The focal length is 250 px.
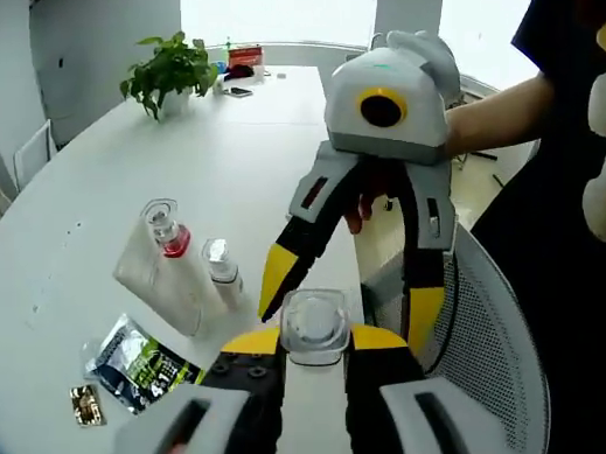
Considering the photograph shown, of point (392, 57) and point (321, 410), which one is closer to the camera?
point (392, 57)

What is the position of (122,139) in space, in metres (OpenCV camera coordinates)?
(-0.658, -0.309, 0.674)

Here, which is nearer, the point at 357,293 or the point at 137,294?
the point at 137,294

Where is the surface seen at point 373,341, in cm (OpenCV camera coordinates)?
(2.8, 4.7, 9.0)

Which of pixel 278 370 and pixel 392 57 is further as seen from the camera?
pixel 392 57

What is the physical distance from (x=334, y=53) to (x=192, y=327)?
2355 mm

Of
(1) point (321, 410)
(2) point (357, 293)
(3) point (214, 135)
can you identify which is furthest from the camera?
(3) point (214, 135)

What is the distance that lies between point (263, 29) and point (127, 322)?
7.867 feet

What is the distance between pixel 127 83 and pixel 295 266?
0.956 m

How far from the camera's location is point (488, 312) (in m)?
0.186

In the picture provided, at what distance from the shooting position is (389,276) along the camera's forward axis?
318 mm

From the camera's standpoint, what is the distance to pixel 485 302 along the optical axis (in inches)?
7.61

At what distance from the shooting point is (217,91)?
0.996 m

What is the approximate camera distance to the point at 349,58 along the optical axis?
51.58 inches

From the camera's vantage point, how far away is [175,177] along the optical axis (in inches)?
20.26

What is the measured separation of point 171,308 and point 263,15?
240.5 cm

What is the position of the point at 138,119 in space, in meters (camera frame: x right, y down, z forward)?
(-0.700, -0.448, 0.800)

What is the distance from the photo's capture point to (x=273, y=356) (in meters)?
0.083

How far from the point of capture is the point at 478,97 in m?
1.555

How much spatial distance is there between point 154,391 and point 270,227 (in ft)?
1.067

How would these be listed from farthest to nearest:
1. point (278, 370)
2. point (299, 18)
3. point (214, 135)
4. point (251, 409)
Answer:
point (299, 18) > point (214, 135) > point (278, 370) > point (251, 409)

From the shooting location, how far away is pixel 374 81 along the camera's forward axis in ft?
0.361

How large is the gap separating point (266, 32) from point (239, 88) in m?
1.267
